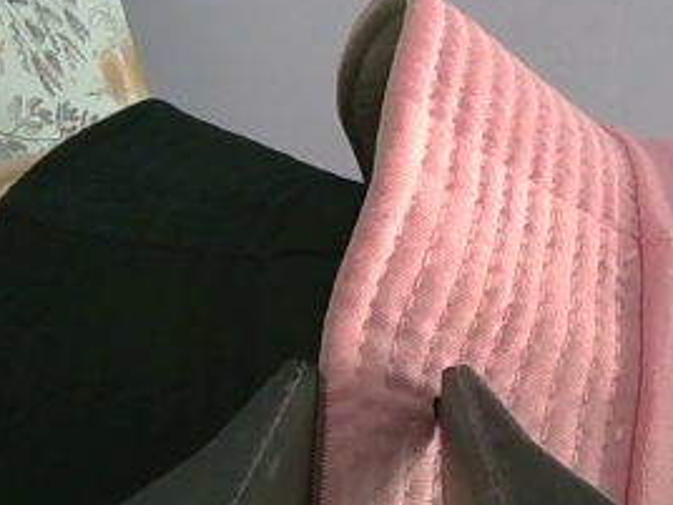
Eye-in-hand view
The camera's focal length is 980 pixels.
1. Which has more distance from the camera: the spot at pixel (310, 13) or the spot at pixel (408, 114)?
The spot at pixel (310, 13).
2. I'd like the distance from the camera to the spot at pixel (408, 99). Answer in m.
0.162 metres.
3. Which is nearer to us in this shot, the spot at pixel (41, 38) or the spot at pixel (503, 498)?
The spot at pixel (503, 498).
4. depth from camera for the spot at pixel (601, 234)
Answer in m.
0.181 metres.
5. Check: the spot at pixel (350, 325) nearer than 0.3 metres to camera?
Yes.
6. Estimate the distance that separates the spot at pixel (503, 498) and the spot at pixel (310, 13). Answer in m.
0.528 metres.
